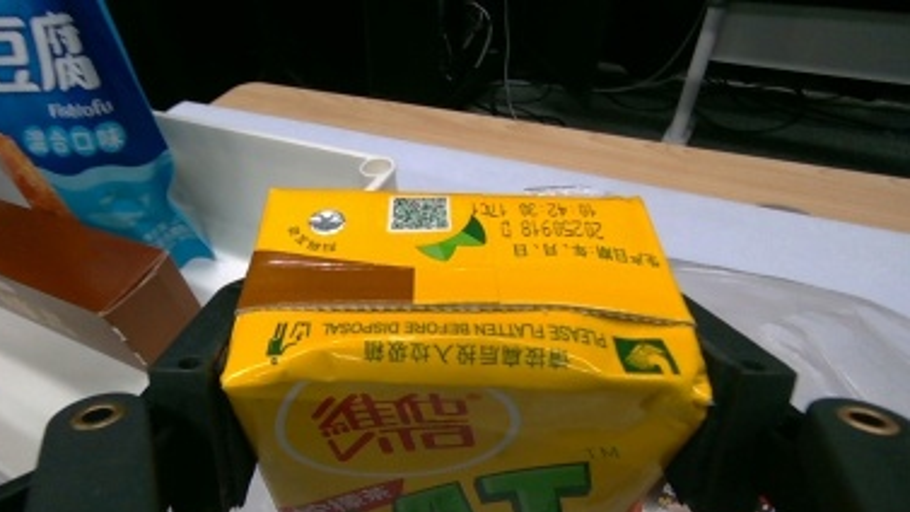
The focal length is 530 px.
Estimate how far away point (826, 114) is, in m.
1.556
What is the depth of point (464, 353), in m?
0.068
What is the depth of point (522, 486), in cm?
8.1
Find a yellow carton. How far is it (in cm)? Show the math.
Position in the image: (455, 390)
Opposite edges: (223, 381), (710, 395)
Apparent span = √((710 − 223)² + (395 − 381)²) = 487 px
Actual span ≈ 6.3 cm
Distance from the camera = focal length × actual span ÷ apparent span = 530 × 6.3 ÷ 487 = 6.9 cm
